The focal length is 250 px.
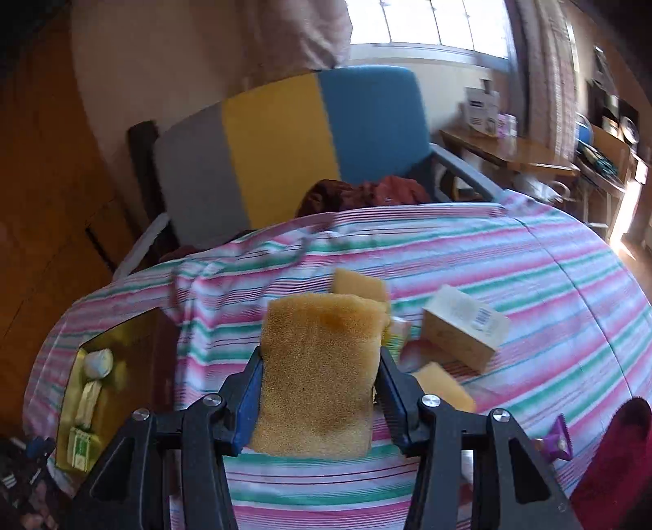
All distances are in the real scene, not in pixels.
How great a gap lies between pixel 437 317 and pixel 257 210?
848 mm

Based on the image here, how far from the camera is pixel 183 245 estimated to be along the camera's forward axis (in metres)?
1.02

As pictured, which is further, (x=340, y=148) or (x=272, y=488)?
(x=340, y=148)

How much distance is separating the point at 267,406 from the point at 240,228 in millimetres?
977

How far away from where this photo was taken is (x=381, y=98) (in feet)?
2.30

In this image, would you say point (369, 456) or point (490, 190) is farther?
point (490, 190)

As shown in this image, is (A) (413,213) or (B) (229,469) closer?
(B) (229,469)

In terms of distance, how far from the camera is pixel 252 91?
2.305ft

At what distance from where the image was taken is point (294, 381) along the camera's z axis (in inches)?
3.76

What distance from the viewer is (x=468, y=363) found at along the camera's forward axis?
24.0cm

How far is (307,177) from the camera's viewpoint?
33.85 inches

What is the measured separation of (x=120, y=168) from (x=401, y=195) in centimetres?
149.1

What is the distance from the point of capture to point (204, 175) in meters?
0.85

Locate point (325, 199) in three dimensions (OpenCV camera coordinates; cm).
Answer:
(1.3, -22.6, 63.9)

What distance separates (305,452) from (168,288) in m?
0.50

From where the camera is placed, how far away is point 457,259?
366 millimetres

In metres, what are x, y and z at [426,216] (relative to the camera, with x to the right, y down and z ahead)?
(0.211, -0.135, 0.457)

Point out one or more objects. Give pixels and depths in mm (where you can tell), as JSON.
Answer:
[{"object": "tray", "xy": [135, 338], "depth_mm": 363}, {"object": "purple wrapper", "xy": [560, 438]}, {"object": "yellow sponge", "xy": [320, 367], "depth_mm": 94}, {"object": "cardboard box", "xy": [465, 330], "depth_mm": 224}]
